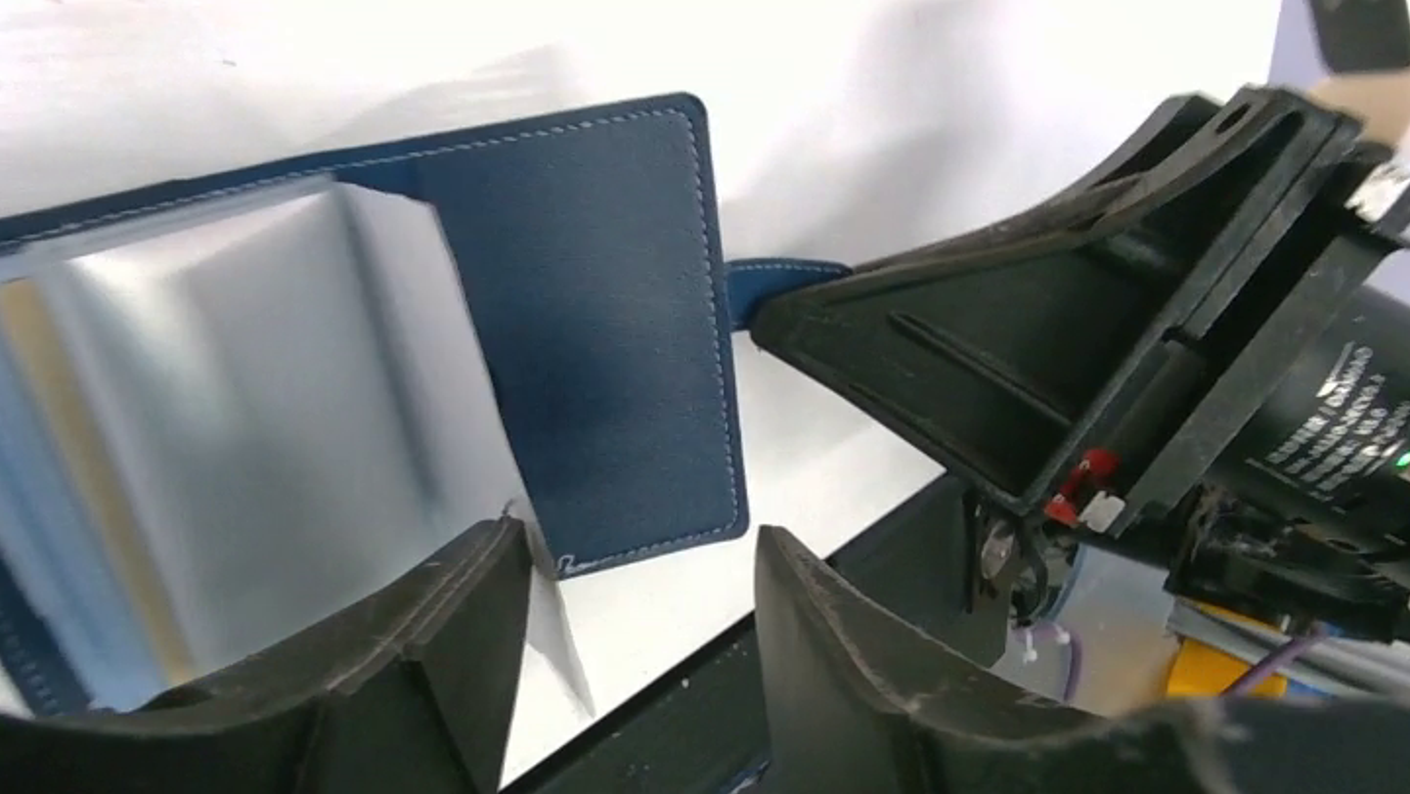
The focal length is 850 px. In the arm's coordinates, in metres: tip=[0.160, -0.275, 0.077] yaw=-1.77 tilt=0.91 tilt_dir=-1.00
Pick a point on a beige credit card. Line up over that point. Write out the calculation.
Beige credit card: at (16, 302)
Where the gripper would land: (530, 487)
Gap right in the image ≈ -0.076 m
Gap up in the image ≈ 0.044 m
Image right, in the arm's axes = (cos(yaw), sin(yaw)) = (cos(-1.77), sin(-1.77)) = (-0.198, -0.980)
Image up, in the arm's axes = (-sin(yaw), cos(yaw)) = (0.980, -0.198)
Move = gap right * image right + gap up * image up = -0.076 * (-0.198, -0.980) + 0.044 * (0.980, -0.198) = (0.058, 0.066) m
Goal = tip + move = (0.160, -0.275) + (0.058, 0.066) = (0.218, -0.209) m
Length of the move = sqrt(0.058^2 + 0.066^2) = 0.088 m
Lined up to begin with (within 0.02 m)? 0.088 >= 0.02, so no
